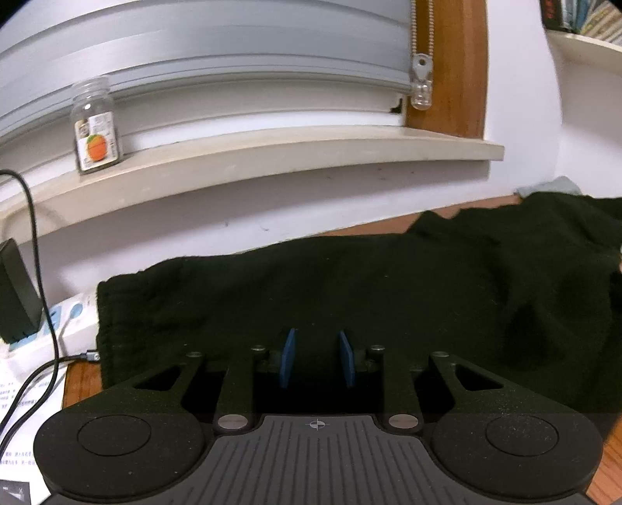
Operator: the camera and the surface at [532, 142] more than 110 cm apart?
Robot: No
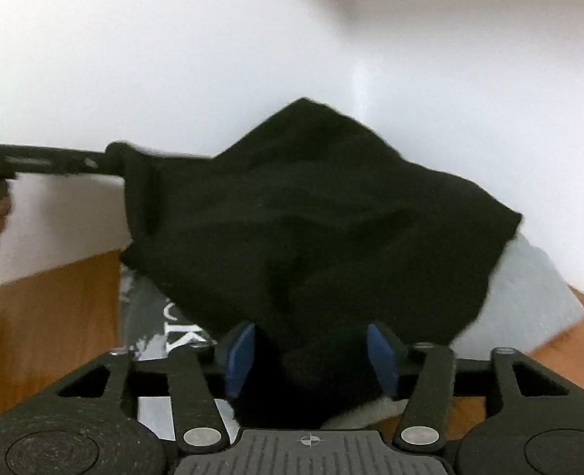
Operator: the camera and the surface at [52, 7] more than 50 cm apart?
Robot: No
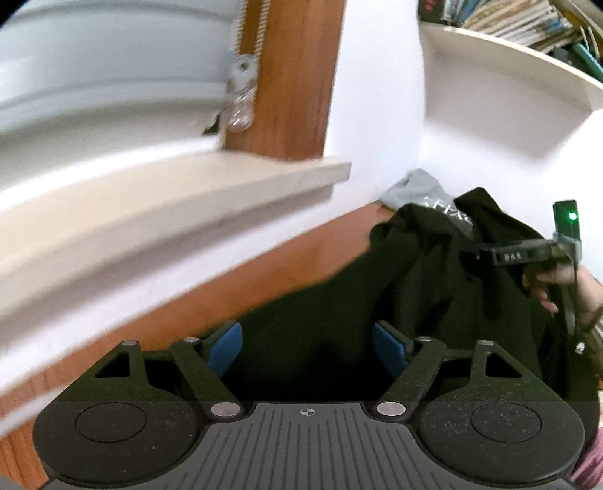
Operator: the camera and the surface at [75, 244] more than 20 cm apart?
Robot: No
